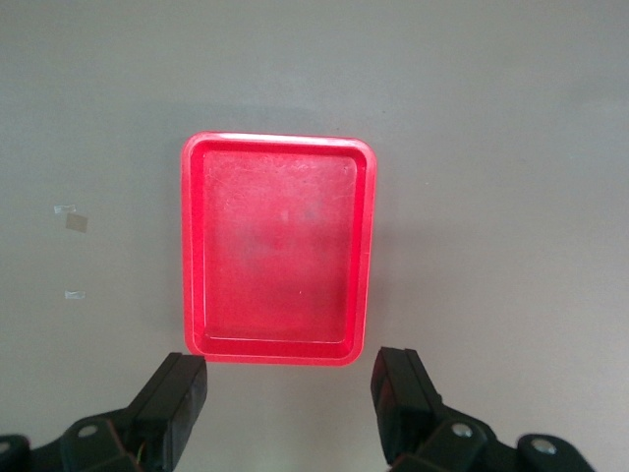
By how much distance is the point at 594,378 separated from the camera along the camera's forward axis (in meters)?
0.61

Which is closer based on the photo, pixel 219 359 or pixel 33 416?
pixel 219 359

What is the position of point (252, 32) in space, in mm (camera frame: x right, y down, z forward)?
(-87, -276, 510)

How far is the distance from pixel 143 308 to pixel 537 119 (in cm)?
64.2

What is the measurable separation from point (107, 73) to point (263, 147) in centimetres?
23.7

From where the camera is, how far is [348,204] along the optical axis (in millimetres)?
551

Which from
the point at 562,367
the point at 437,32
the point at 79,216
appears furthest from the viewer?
the point at 562,367

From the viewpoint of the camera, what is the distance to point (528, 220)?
562 millimetres

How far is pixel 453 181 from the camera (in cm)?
54.9

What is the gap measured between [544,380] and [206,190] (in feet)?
2.00

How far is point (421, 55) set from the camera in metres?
0.52

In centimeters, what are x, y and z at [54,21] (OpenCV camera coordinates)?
(-35.1, -28.9, 50.4)

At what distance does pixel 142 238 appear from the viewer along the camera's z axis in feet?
1.84

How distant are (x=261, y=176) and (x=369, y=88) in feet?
0.63

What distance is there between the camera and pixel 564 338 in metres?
0.60

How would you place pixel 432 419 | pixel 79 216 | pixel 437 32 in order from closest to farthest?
pixel 432 419
pixel 437 32
pixel 79 216

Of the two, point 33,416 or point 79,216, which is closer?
point 79,216

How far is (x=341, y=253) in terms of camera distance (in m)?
0.56

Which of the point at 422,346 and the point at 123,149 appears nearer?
the point at 123,149

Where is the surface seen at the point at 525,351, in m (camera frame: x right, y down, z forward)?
(0.332, 0.182, 0.601)

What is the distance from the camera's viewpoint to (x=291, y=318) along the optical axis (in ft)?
1.91

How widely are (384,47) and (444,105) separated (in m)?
0.12

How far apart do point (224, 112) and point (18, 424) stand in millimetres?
603
